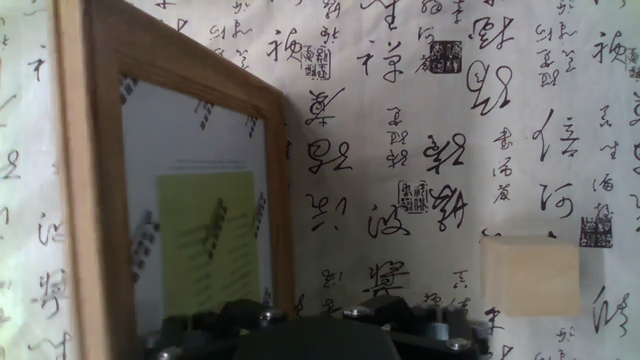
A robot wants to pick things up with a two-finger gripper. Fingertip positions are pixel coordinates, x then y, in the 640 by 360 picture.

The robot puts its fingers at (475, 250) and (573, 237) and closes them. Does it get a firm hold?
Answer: Yes

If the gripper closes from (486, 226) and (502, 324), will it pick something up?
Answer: Yes

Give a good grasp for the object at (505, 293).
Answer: [[488, 310], [564, 240]]

